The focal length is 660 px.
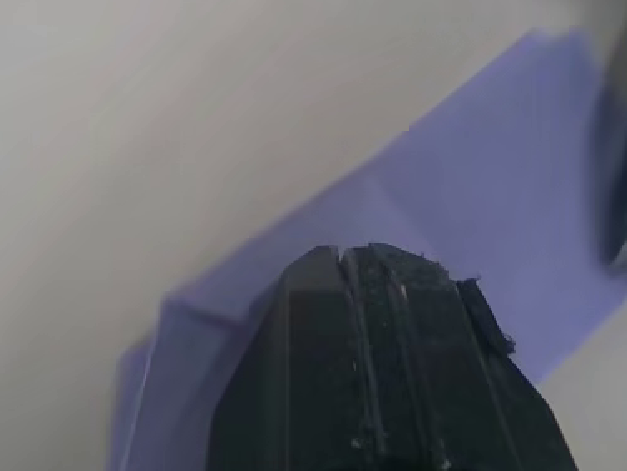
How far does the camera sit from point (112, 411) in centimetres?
8.8

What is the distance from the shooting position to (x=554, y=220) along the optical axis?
0.365 feet

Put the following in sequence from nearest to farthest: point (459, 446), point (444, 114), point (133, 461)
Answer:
point (459, 446)
point (133, 461)
point (444, 114)

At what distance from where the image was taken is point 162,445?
0.084m

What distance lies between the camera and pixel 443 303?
73 mm

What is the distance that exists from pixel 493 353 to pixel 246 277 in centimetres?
4.0

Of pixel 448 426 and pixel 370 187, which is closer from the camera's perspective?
pixel 448 426

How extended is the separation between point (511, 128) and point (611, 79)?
0.095 ft

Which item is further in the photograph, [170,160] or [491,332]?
[170,160]

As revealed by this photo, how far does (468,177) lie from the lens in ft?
0.363

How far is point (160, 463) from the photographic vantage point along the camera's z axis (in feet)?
0.273

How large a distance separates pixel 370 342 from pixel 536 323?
0.166 feet

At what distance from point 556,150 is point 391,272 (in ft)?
0.179

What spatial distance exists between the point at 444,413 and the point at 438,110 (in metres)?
0.071

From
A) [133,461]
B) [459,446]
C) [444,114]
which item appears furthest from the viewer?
[444,114]

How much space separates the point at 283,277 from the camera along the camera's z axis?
0.259ft

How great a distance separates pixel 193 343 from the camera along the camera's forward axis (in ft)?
0.294

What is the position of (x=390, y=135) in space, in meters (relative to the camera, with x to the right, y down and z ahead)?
(0.014, -0.018, 0.120)

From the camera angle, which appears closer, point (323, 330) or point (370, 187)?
point (323, 330)

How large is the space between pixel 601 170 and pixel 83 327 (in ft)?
0.296

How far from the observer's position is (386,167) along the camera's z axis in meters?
0.111

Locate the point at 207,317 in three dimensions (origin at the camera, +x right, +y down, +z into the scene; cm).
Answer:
(-1.5, 1.1, 9.2)

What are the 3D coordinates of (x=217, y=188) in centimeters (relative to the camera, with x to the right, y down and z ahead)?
(-1.6, -0.8, 10.9)
